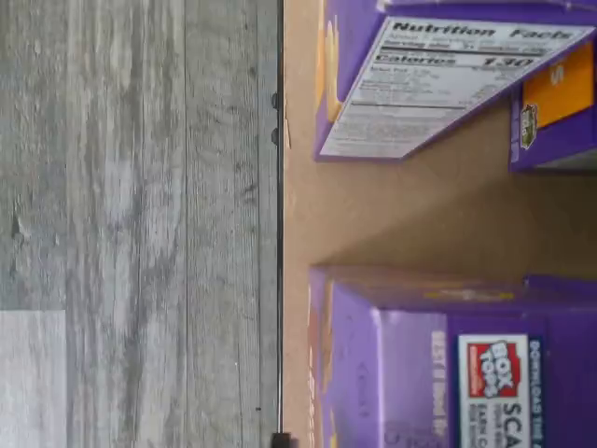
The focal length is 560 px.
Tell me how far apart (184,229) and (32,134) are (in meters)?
0.113

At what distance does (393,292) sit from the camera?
0.440 ft

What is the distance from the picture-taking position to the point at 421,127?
0.206 m

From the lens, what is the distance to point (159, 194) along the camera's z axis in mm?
366

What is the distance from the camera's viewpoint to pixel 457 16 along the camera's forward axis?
0.106 m

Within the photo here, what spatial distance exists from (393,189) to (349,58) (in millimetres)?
164

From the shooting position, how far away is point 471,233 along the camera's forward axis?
11.97 inches

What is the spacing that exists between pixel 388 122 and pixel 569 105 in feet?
0.303

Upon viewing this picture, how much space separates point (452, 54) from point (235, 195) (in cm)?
25.5

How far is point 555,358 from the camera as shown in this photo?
102 mm

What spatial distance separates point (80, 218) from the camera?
0.362m

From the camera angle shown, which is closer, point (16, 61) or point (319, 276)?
point (319, 276)

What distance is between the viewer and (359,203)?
0.303 metres

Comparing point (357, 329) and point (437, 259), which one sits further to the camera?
point (437, 259)

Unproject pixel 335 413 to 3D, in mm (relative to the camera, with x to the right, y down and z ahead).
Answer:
(8, 50, 157)

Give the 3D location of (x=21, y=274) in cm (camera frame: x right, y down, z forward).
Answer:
(-18.1, 2.6, 36.0)

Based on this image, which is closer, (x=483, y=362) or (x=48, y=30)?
(x=483, y=362)

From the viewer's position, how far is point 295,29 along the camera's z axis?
0.304 m

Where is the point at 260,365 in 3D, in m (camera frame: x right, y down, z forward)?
(-0.030, 0.086, 0.368)

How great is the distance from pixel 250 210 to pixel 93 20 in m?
0.158

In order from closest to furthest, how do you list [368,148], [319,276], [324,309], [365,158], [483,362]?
1. [483,362]
2. [324,309]
3. [319,276]
4. [368,148]
5. [365,158]

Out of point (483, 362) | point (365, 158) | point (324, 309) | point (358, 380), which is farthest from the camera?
point (365, 158)

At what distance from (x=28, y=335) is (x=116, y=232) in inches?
3.33
